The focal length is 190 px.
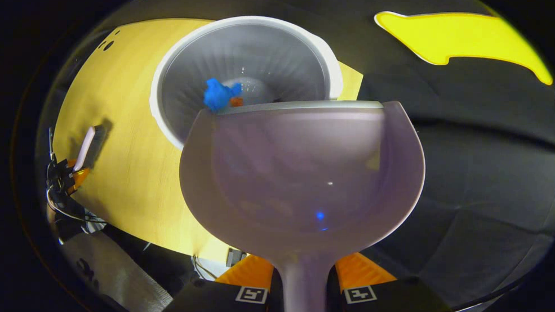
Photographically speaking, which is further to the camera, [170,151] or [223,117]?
[170,151]

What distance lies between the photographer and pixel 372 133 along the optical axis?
0.15 metres

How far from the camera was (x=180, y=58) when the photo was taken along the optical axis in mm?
183

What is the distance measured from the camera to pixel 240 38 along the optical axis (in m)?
0.21

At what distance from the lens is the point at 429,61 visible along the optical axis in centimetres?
18.3

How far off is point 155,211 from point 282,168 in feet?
1.43

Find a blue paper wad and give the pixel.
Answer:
[217, 94]

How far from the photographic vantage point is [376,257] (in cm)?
57.4

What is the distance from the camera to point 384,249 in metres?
0.55

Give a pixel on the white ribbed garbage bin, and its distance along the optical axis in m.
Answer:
(189,63), 0.206 m

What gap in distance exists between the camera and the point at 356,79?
0.47m

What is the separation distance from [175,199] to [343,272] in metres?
0.45

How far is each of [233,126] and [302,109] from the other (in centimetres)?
7.2

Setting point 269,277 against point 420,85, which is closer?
point 269,277

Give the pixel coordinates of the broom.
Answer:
(83, 148)

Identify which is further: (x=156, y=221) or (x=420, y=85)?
(x=156, y=221)

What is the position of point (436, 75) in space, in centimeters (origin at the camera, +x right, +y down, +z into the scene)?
(29.5, -18.7, 20.7)

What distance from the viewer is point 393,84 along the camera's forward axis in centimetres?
37.4

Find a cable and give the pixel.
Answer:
(69, 215)

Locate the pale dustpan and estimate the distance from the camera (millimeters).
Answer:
[301,174], 167 millimeters

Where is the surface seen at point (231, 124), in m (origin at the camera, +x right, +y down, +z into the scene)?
(-0.048, -0.037, 0.179)

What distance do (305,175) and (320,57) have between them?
0.621 feet
